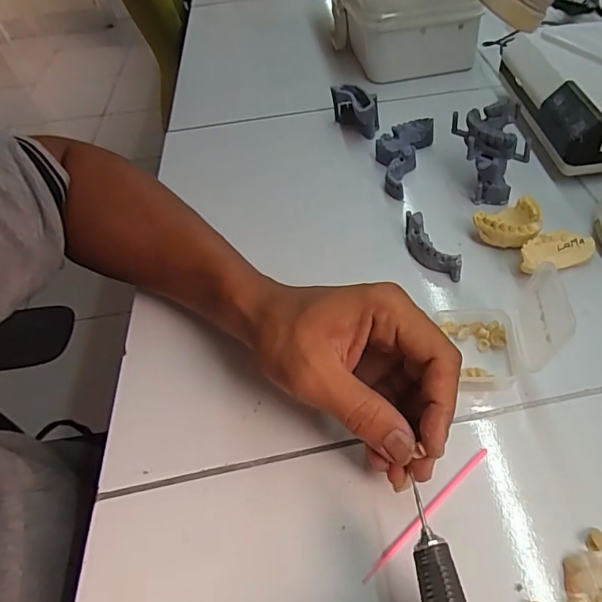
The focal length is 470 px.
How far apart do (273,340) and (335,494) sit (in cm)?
9.6

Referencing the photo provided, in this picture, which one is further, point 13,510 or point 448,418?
point 13,510

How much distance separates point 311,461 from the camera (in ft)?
0.951

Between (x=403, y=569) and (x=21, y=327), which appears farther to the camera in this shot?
(x=21, y=327)

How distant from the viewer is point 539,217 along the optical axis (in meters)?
0.344

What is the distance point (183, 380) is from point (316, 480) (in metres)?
0.122

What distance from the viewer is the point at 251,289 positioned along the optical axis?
298 mm

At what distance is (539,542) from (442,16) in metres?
0.532

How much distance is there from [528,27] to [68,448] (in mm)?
551

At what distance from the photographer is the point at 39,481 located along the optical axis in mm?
400

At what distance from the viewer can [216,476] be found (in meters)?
0.297

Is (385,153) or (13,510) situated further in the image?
(385,153)

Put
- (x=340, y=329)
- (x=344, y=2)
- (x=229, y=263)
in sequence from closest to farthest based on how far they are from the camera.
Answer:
1. (x=340, y=329)
2. (x=229, y=263)
3. (x=344, y=2)

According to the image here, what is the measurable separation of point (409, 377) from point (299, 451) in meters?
0.082

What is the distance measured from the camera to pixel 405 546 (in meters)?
0.248

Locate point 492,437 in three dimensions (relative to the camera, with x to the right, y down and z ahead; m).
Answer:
(0.119, 0.084, 0.275)

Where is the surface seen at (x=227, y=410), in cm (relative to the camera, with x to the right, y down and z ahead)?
(-4.4, 7.1, 32.4)

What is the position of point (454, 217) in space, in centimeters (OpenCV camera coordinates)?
(14.0, -7.6, 40.2)

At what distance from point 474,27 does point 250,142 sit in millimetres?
299

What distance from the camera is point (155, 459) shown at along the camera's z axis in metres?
0.313

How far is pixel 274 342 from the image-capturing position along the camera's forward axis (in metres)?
0.266

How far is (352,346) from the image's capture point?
261mm

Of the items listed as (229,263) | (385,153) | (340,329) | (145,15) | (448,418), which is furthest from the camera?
(145,15)
